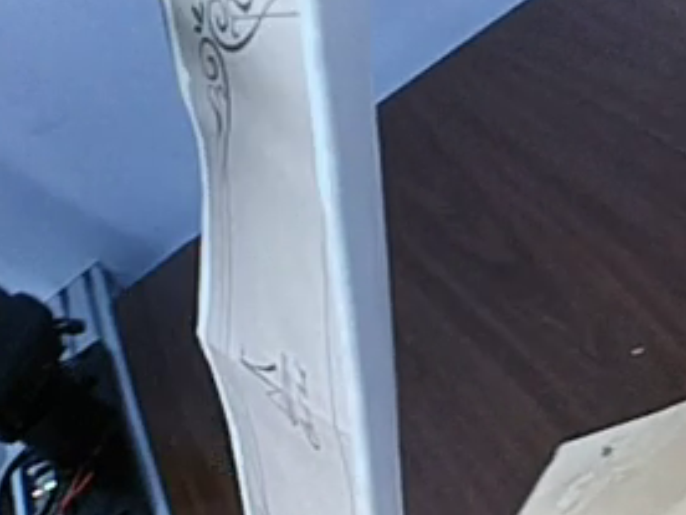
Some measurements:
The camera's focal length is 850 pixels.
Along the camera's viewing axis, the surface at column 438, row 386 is 49 cm out.
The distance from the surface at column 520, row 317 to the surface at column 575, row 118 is 17 cm.
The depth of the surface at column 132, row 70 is 68 cm.
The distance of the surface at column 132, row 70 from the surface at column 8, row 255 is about 20 cm.
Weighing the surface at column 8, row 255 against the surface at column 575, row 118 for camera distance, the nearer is the surface at column 575, row 118.
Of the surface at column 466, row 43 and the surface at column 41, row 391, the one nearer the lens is the surface at column 41, row 391.
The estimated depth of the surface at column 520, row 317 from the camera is 49 cm.
